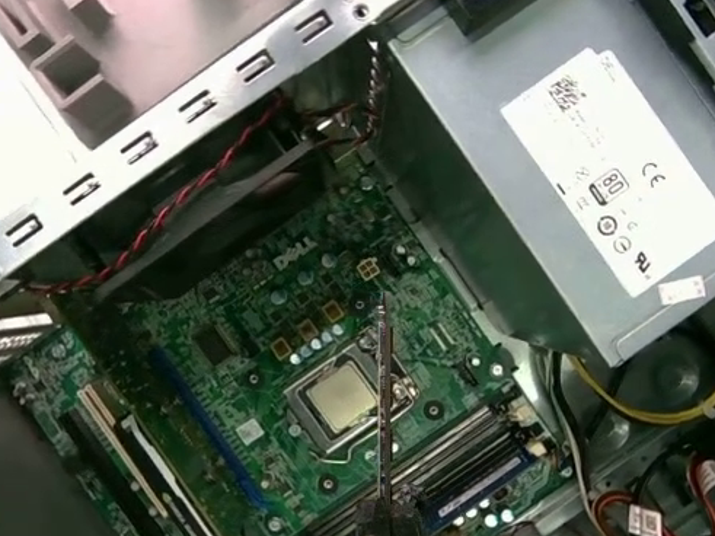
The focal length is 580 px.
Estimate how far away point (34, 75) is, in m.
0.305
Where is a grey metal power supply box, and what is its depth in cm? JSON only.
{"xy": [581, 176], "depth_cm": 19.4}
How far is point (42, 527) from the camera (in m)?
0.291
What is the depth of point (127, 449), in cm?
26.8
